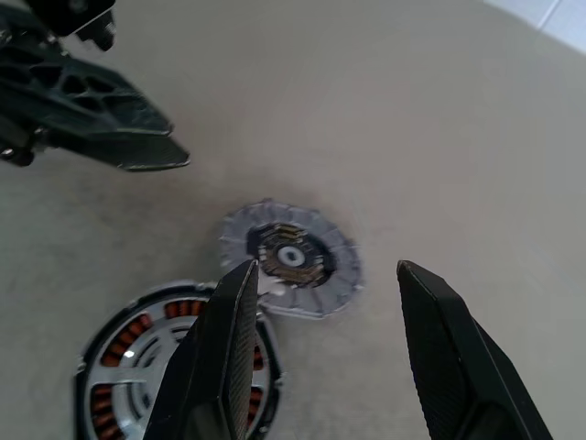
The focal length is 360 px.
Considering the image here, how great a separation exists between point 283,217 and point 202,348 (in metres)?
0.169

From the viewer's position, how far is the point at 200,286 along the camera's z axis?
0.597ft

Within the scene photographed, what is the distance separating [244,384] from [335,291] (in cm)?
13.8

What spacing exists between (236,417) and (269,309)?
0.126 meters

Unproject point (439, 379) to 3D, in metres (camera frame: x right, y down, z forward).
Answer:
(0.030, 0.033, 0.072)

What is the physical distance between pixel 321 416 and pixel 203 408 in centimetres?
14.4

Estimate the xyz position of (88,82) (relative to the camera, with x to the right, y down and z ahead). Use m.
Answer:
(-0.075, -0.051, 0.134)

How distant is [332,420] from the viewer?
0.597ft

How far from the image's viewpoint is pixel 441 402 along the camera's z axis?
71mm

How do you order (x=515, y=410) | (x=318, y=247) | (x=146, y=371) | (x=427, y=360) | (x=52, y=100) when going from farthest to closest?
(x=318, y=247), (x=146, y=371), (x=52, y=100), (x=427, y=360), (x=515, y=410)

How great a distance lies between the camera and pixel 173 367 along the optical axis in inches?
2.62

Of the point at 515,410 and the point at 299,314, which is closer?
the point at 515,410

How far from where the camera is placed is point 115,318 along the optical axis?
16.9 cm

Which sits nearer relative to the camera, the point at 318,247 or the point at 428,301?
the point at 428,301

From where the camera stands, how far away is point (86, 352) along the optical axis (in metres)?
0.161

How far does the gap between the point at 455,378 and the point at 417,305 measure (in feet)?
0.075

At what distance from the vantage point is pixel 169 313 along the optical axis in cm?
17.4

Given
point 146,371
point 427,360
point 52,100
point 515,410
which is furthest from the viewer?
point 146,371

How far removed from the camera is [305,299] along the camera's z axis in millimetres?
199

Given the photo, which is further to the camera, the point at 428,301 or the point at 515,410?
the point at 428,301

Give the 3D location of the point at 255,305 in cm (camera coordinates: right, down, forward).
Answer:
(-0.9, 2.3, 9.4)

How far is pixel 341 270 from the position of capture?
21.9cm
